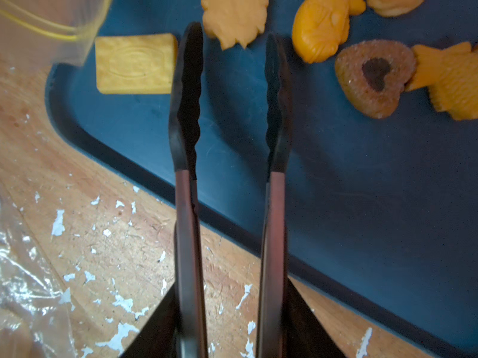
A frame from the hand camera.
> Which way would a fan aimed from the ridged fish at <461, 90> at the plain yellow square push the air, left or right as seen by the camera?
left
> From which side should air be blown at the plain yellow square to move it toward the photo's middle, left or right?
left
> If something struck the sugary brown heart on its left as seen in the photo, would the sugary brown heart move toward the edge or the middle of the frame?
the edge
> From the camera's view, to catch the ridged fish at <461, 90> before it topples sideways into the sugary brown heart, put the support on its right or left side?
left
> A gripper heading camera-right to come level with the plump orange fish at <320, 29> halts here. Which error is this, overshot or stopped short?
stopped short
